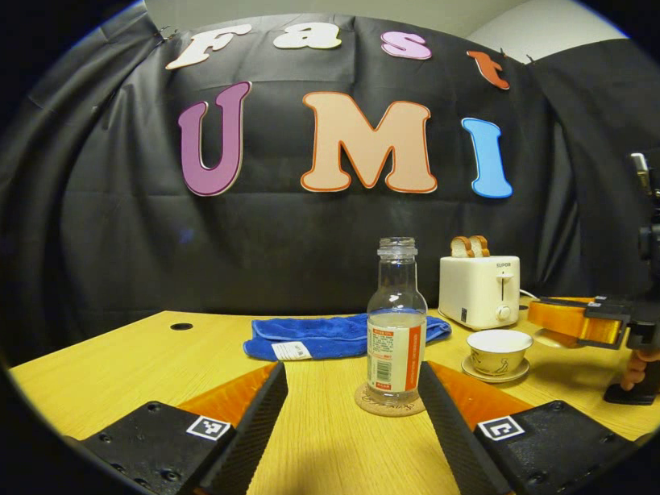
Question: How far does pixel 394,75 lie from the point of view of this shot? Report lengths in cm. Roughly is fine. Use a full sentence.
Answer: From the viewpoint of this photo, pixel 394,75 is 57cm away.

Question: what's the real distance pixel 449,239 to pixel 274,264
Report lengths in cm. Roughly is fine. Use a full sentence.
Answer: The distance of pixel 449,239 from pixel 274,264 is about 43cm.

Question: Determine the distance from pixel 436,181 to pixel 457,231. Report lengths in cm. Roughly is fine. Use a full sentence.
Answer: The distance of pixel 436,181 from pixel 457,231 is about 16cm.

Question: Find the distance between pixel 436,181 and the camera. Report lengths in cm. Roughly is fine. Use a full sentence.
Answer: As far as I can tell, pixel 436,181 is 58cm from the camera.

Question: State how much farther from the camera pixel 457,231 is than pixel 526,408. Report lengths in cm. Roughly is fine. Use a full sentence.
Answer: Depth-wise, pixel 457,231 exceeds pixel 526,408 by 54cm.

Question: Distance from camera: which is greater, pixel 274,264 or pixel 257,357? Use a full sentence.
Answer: Between pixel 274,264 and pixel 257,357, the one lying at greater depth is pixel 274,264.

